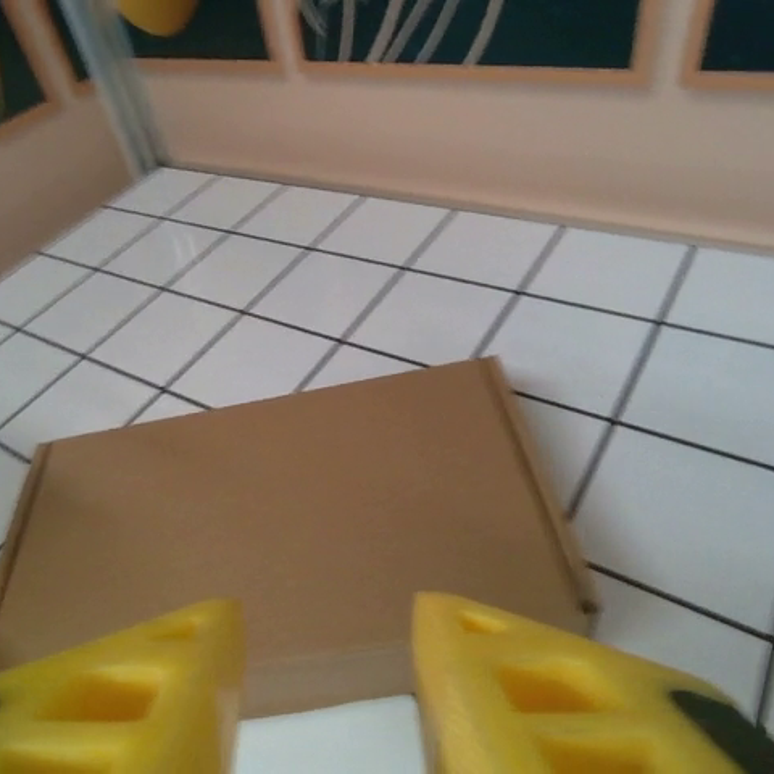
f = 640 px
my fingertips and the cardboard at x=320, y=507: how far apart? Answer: 22.7 cm
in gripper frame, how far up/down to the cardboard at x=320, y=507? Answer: down 12.1 cm
